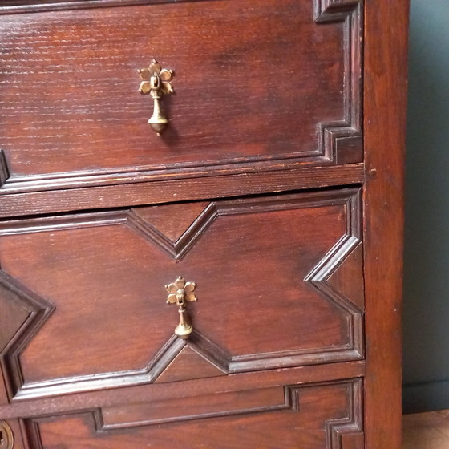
Measure the brass hardware @ x=156, y=91 for me, longest side.
(A) 3.8 cm (B) 2.3 cm (C) 6.3 cm (D) 1.4 cm
Answer: C
Find the distance between the brass hardware @ x=156, y=91 and the camera.
(A) 158.9 cm (B) 104.4 cm (C) 45.1 cm (D) 68.6 cm
Answer: D
Can I get the width of the brass hardware @ x=156, y=91?
(A) 9.4 cm (B) 2.8 cm (C) 4.2 cm (D) 6.3 cm
Answer: B
